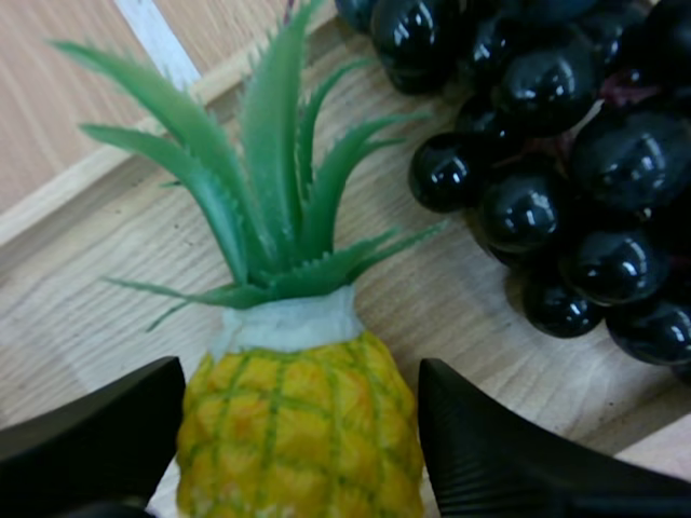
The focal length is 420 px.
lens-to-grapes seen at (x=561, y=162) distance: 9.0 cm
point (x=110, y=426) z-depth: 8.1 cm
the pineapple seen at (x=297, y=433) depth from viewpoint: 7.9 cm
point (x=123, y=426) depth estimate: 8.6 cm
